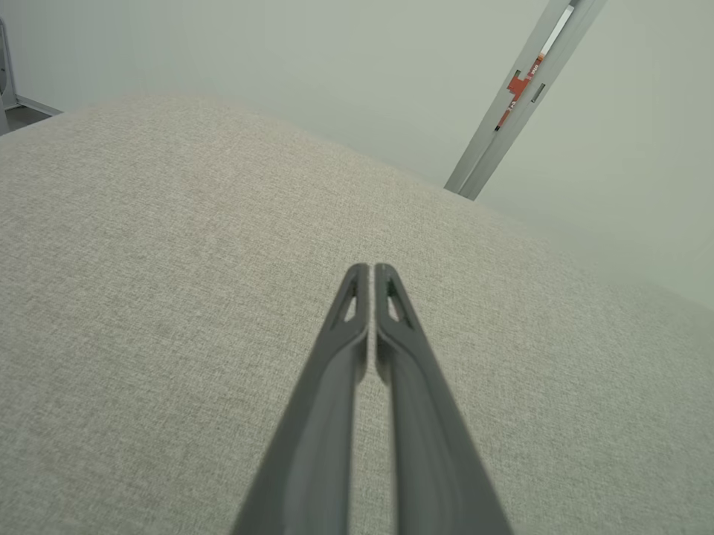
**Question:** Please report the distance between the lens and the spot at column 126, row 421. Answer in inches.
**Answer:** It's about 6.1 in away.

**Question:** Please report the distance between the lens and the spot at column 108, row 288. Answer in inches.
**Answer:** It's about 7.6 in away.

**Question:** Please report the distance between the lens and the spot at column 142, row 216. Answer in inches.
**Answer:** It's about 9.3 in away.

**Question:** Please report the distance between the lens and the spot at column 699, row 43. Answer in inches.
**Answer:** It's about 21.8 in away.

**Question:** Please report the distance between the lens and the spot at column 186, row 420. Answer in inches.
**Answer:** It's about 6.5 in away.

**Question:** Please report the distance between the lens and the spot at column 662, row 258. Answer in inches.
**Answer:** It's about 31.8 in away.

